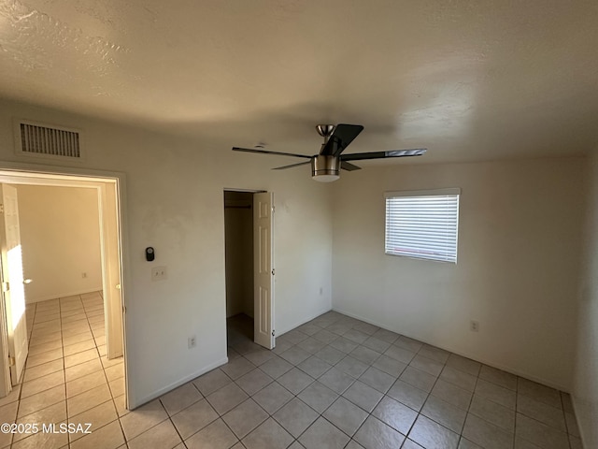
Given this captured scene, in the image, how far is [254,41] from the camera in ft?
3.03

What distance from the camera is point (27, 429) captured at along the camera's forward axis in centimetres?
205

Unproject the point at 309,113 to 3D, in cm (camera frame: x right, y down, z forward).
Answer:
(7, -75, 163)

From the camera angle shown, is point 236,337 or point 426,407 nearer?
point 426,407

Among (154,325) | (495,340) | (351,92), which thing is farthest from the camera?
(495,340)

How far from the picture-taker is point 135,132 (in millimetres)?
2191

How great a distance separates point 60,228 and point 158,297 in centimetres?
468

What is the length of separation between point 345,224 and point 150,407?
135 inches

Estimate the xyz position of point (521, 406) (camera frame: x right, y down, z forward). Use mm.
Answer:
(2171, 1770, 2359)

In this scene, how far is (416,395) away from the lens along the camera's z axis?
8.21ft

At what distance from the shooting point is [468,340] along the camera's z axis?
314 cm

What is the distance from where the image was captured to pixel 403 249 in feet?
11.9

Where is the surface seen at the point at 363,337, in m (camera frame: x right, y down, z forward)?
(0.96, 1.68, 3.62)

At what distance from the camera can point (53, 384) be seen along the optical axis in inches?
102

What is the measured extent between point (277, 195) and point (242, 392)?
2.37 metres

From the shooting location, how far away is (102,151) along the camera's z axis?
202 centimetres

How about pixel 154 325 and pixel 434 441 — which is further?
pixel 154 325

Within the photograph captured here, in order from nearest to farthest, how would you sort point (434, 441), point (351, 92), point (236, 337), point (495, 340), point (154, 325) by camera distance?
point (351, 92), point (434, 441), point (154, 325), point (495, 340), point (236, 337)

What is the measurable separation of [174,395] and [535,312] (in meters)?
3.98

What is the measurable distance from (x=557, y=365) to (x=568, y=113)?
2.70m

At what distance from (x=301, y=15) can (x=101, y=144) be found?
6.73 feet

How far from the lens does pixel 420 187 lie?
342 cm
